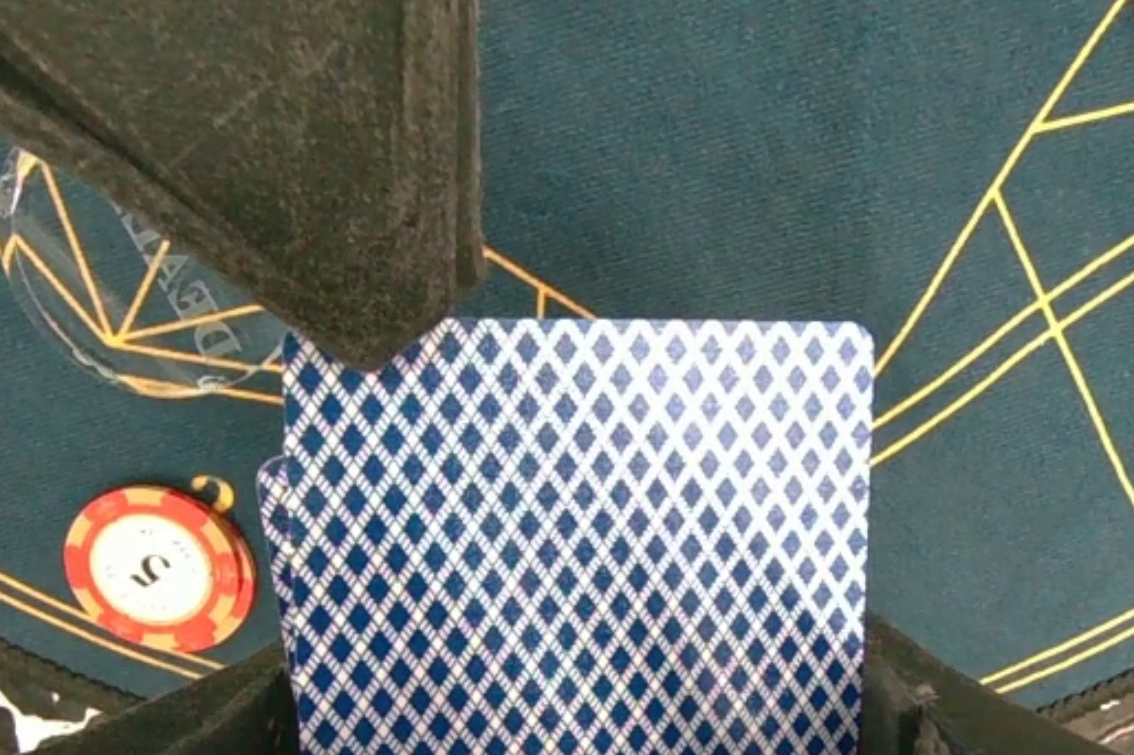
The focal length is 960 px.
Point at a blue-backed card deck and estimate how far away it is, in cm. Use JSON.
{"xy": [569, 498], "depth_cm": 10.1}
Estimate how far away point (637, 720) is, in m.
0.106
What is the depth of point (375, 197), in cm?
7.6
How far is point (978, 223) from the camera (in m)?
0.205
